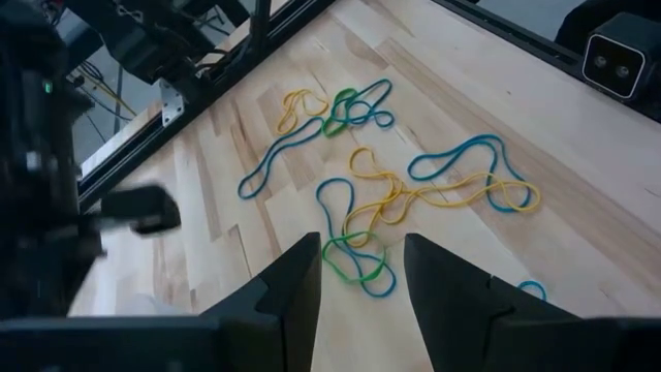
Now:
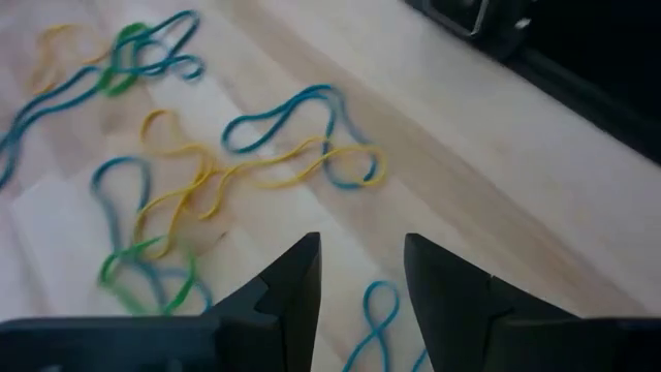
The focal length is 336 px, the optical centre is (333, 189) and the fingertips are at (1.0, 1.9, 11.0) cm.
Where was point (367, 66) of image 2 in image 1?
[526, 123]
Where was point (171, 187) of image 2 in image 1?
[370, 200]
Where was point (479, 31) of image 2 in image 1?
[635, 95]
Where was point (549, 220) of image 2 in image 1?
out of view
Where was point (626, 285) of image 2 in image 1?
out of view
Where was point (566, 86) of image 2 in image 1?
out of view
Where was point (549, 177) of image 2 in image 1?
out of view
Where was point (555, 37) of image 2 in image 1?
out of view
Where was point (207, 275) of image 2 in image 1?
[393, 261]
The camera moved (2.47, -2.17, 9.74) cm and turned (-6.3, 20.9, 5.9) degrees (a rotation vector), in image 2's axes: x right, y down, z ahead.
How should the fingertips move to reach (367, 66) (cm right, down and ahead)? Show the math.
Same point in image 1: (526, 123)
Lens distortion: small, but the point shifts too little to triangulate reliably
Depth: about 22.7 cm
Right of the camera = (x - centre x) * depth / focal length = (367 - 333) * 22.7 / 336 = 2.3 cm
Down from the camera = (y - centre y) * depth / focal length = (66 - 189) * 22.7 / 336 = -8.3 cm
From the fingertips = (right, down, depth) - fingertips = (2.3, -8.3, 22.7) - (1.0, 1.9, 11.0) = (1.3, -10.2, 11.7) cm
Between the fingers? no
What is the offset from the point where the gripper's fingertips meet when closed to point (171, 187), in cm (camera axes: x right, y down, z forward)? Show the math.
Same point in image 1: (370, 200)
Lens distortion: small
Corrected for the turn = (370, 200) rotated by (6.3, -20.9, -5.9) degrees = (244, 165)
Shift in x = 244 - 171 = 73 px
Pixels from centre = 244 - 333 = -89 px
Depth = (focal length * move right - pixels from centre * move ahead) / shift = (336 * 2.47 - (-89) * 9.74) / 73 = (829.92 - (-866.86)) / 73 = 1696.78 / 73 = 23.2 cm
Right of the camera = (x - centre x) * depth / focal length = (171 - 333) * 23.2 / 336 = -11.2 cm
Down from the camera = (y - centre y) * depth / focal length = (187 - 189) * 23.2 / 336 = -0.1 cm
From the fingertips = (right, down, depth) - fingertips = (-11.2, -0.1, 23.2) - (1.0, 1.9, 11.0) = (-12.2, -2.0, 12.2) cm
Between the fingers? no
